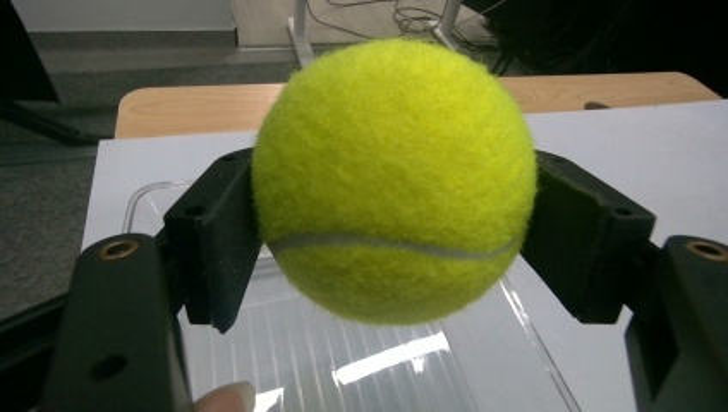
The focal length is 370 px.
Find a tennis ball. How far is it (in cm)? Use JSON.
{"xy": [395, 155], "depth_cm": 7.3}
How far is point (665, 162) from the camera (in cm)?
39.0
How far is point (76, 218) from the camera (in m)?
1.000
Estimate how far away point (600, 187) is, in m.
0.085
